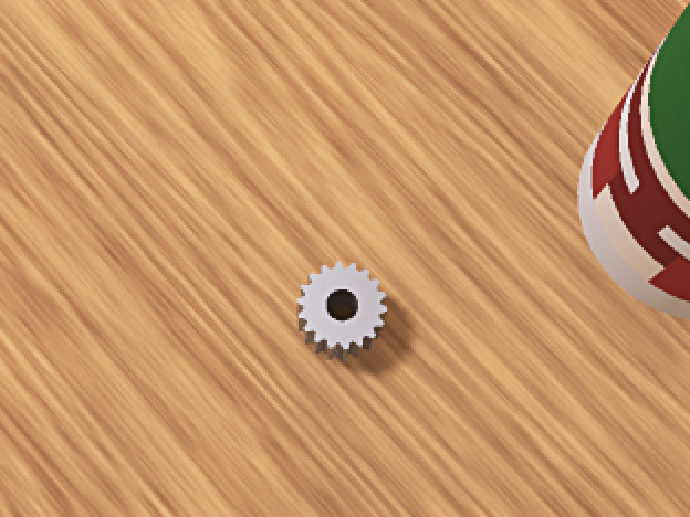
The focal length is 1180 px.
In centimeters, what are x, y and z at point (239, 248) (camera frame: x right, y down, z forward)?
(-2.7, -0.3, 30.4)

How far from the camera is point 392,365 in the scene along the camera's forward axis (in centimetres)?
29.8

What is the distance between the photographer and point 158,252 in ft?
0.992

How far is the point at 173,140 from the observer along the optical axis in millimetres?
310

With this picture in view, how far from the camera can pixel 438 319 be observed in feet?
0.988

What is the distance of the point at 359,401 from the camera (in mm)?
295

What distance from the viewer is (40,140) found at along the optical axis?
1.014ft

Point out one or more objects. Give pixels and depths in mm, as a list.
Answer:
- gear [341, 294]: 291 mm

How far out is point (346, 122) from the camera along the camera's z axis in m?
0.314

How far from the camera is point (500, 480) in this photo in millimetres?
292

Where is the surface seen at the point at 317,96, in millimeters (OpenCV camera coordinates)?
(-8, -44, 315)
